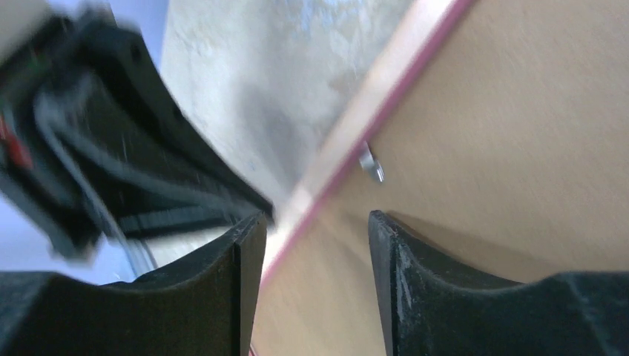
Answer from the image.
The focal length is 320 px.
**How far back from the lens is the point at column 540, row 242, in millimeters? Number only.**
116

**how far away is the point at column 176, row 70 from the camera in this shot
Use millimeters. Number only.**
333

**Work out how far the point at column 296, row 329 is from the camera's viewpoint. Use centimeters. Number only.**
22.0

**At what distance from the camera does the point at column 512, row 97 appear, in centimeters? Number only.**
11.9

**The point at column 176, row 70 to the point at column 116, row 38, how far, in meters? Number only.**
0.236

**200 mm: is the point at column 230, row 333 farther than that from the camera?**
no

